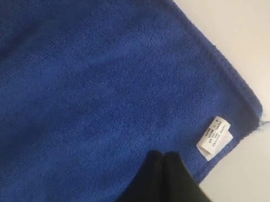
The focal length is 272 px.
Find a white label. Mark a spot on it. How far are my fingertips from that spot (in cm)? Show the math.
Where the fingertips would meet: pixel (161, 173), depth ≈ 12.0 cm
White label: pixel (214, 137), depth ≈ 19.8 cm
Forward = object depth - fingertip depth = 19.8 - 12.0 = 7.8 cm
Right of the fingertips ≈ 3.8 cm
Down from the fingertips ≈ -0.6 cm
Total distance = sqrt(forward^2 + right^2 + down^2) = sqrt(7.8^2 + 3.8^2 + (-0.6)^2) = 8.7 cm
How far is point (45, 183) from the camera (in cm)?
16.9
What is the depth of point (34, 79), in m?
0.158
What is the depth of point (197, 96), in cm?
18.3
